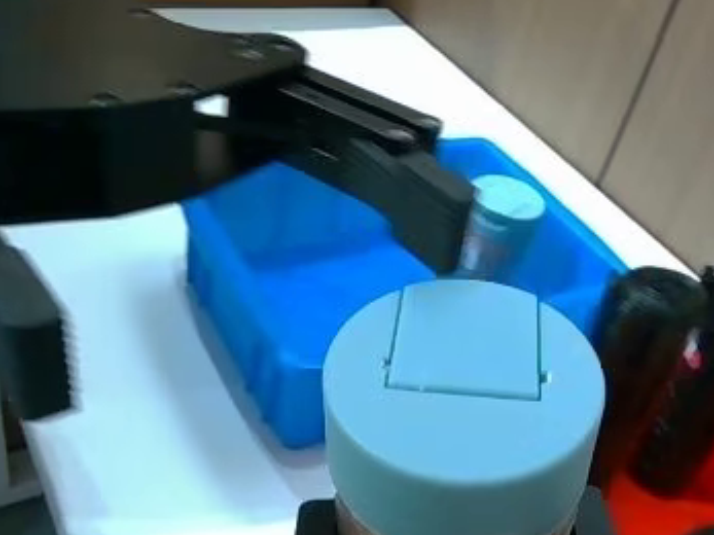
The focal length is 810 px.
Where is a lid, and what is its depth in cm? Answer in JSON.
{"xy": [461, 383], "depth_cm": 13.4}
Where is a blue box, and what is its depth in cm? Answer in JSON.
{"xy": [293, 254], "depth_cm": 54.7}
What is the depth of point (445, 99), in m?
0.801
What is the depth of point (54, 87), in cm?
15.2
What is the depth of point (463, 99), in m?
0.811
